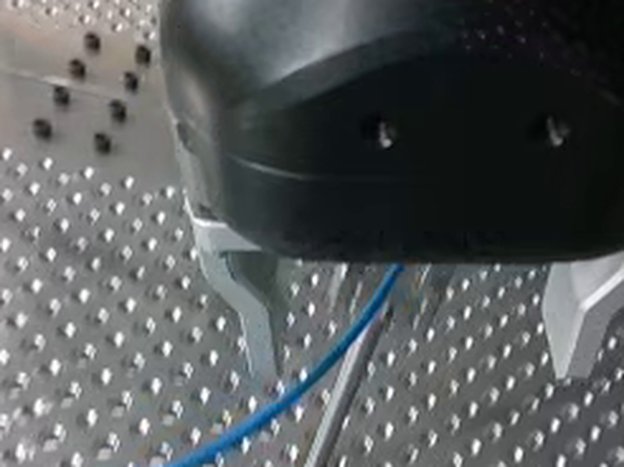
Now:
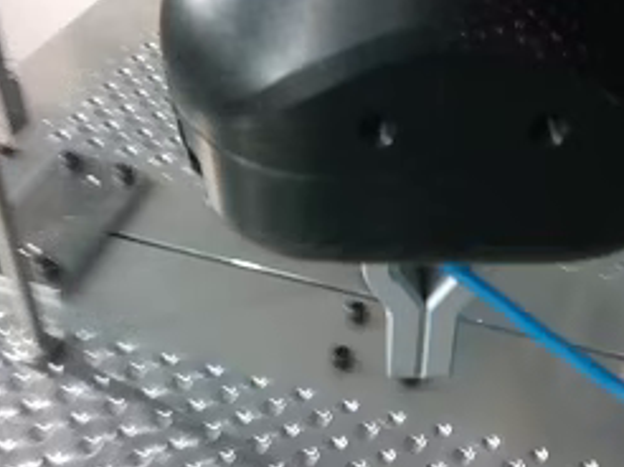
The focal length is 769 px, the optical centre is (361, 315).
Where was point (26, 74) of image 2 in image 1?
out of view
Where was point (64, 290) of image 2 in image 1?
out of view
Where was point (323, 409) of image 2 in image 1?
[23, 169]
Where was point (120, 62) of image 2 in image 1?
out of view
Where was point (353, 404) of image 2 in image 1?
[51, 165]
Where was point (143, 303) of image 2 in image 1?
out of view
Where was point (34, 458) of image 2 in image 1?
out of view
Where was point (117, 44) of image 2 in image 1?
out of view
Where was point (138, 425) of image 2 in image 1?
out of view
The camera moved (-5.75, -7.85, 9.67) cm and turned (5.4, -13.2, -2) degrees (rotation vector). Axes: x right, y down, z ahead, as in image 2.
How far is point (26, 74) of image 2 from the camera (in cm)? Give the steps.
Match in image 1: out of view, so can't triangulate
Estimated depth ≈ 48.1 cm
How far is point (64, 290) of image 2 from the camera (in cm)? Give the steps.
Match in image 1: out of view, so can't triangulate
Estimated depth ≈ 35.3 cm
